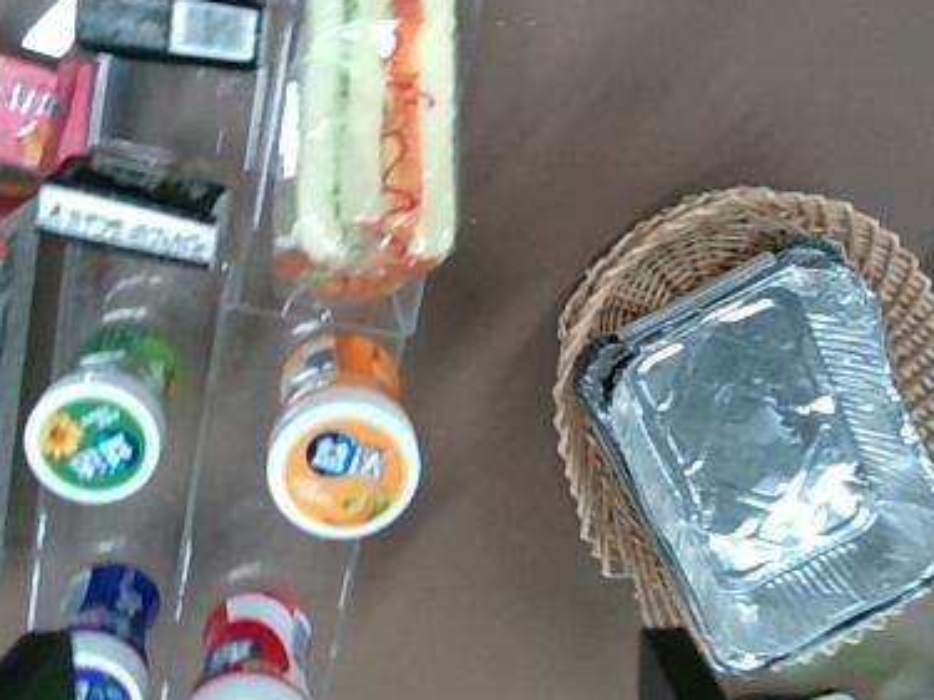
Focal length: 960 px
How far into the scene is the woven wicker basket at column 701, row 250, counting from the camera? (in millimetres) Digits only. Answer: 559
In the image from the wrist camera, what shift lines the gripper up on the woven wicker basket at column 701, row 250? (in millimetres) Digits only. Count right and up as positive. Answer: 167, 35
